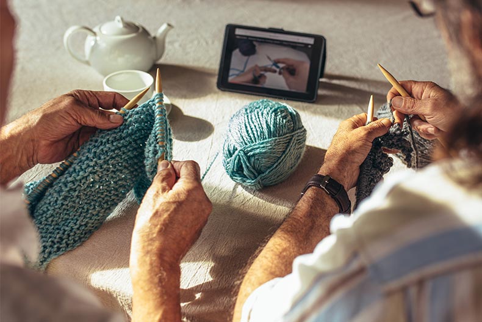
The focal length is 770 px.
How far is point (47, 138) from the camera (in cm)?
117.7
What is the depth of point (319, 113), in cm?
142.1
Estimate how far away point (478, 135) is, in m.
0.77
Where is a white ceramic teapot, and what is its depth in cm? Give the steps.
Location: (119, 45)
Edges: (64, 46), (163, 45)
Size in the image = √((163 − 64)² + (46 − 45)²) = 99 px
Actual size ≈ 19.2 cm
Distance from the camera = focal length × actual size / size in the image = 770 × 19.2 / 99 = 149.3 cm
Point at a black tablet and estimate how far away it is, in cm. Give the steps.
Location: (272, 62)
Edges: (221, 57), (323, 68)
Size in the image = √((323 − 221)² + (68 − 57)²) = 103 px
Actual size ≈ 19.6 cm
Distance from the camera = focal length × actual size / size in the image = 770 × 19.6 / 103 = 146.5 cm
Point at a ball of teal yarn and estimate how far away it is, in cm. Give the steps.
Location: (263, 143)
Edges: (238, 182), (288, 105)
Size in the image = √((288 − 238)² + (182 − 105)²) = 92 px
Actual size ≈ 14.6 cm
Distance from the camera = focal length × actual size / size in the image = 770 × 14.6 / 92 = 122.2 cm
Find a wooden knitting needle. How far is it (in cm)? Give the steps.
Location: (160, 102)
Edges: (158, 68), (160, 161)
Size in the image = √((160 − 158)² + (161 − 68)²) = 93 px
Actual size ≈ 14.2 cm
Distance from the camera = focal length × actual size / size in the image = 770 × 14.2 / 93 = 117.6 cm
